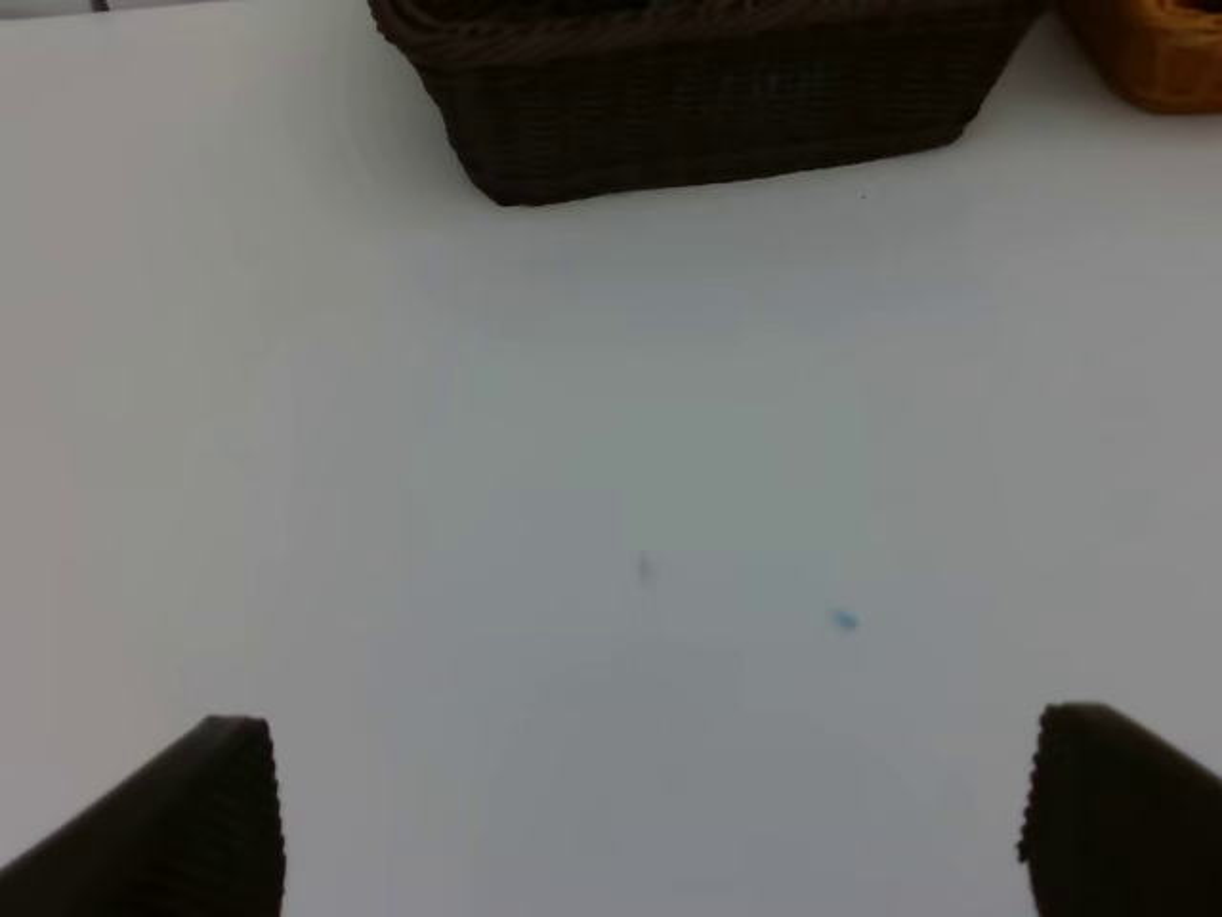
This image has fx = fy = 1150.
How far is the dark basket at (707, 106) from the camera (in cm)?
53.5
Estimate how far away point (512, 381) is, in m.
0.48
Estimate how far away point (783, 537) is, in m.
0.43
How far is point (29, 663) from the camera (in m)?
0.40
